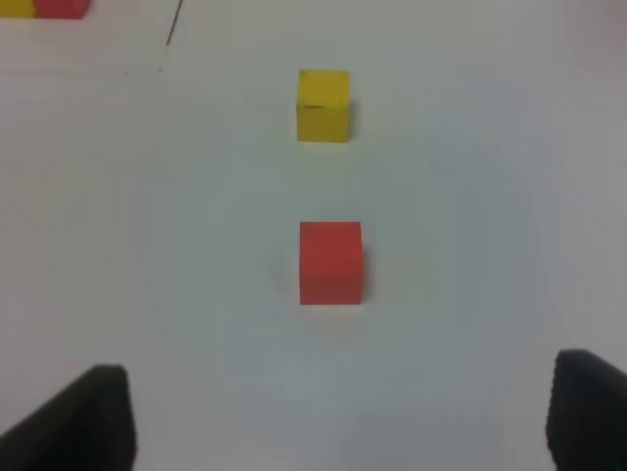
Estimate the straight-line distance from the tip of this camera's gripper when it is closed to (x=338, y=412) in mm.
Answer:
243

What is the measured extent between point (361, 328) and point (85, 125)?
0.281 m

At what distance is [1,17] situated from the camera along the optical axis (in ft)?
1.858

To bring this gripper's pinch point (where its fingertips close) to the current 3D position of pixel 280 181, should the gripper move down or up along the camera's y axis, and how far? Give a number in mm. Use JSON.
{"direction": "up", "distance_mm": 72}

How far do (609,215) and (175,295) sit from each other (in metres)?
0.317

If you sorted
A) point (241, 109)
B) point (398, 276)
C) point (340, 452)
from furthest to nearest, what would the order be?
point (241, 109) → point (398, 276) → point (340, 452)

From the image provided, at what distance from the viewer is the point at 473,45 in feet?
1.825

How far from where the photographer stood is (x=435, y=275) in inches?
16.12

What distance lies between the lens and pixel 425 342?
0.379 meters

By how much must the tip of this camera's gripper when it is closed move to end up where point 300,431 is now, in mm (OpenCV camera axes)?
(-11, 82, 225)

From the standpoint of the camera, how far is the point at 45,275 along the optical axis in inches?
15.88

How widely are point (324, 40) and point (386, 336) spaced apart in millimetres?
304

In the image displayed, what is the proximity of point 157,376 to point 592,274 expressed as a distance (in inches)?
11.61

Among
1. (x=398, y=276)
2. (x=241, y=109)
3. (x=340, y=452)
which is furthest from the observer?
(x=241, y=109)

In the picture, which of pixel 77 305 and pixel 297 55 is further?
pixel 297 55

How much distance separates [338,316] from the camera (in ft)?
1.277

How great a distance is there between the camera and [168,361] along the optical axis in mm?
369

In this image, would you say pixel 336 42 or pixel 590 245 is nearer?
pixel 590 245

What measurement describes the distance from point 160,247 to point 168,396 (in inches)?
4.30

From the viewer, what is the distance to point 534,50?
0.554 meters

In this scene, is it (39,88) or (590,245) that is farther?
(39,88)

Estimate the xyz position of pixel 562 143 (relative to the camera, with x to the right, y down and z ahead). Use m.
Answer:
(0.199, -0.075, 0.485)

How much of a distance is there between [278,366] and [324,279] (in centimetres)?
6.1

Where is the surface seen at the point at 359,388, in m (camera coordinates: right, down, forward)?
(0.026, 0.091, 0.361)

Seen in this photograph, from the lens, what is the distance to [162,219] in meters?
0.433

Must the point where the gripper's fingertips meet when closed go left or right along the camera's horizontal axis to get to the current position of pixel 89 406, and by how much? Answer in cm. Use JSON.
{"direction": "left", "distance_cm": 3.9}

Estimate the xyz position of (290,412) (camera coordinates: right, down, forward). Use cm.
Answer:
(-1.5, 10.3, 35.1)
